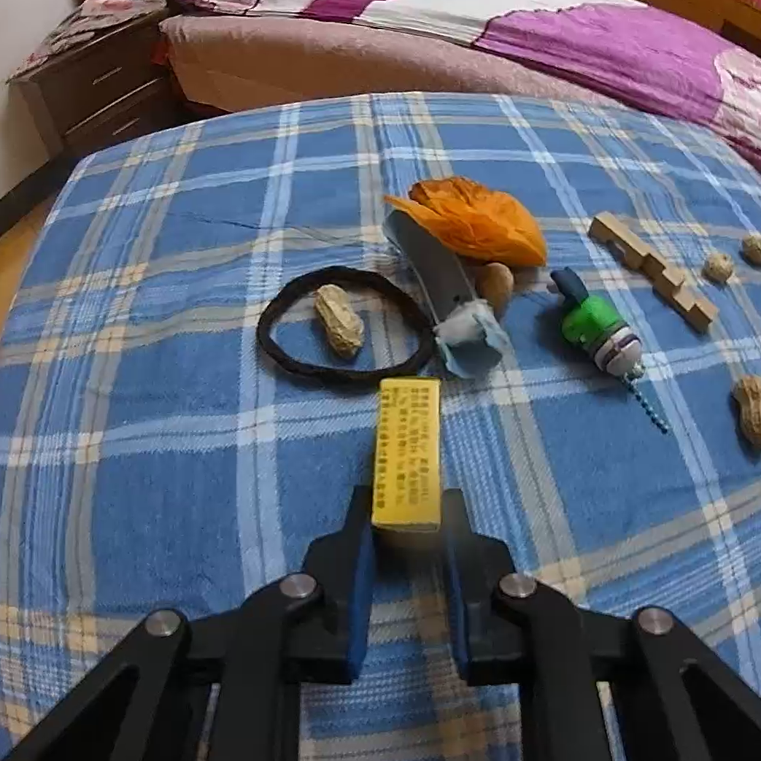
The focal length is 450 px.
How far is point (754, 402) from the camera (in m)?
0.144
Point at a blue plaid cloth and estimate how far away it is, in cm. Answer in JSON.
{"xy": [147, 462], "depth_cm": 12.9}
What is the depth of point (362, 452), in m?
0.138
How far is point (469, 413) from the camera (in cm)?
14.6
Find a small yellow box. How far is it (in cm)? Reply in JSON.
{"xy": [406, 471], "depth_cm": 10.8}
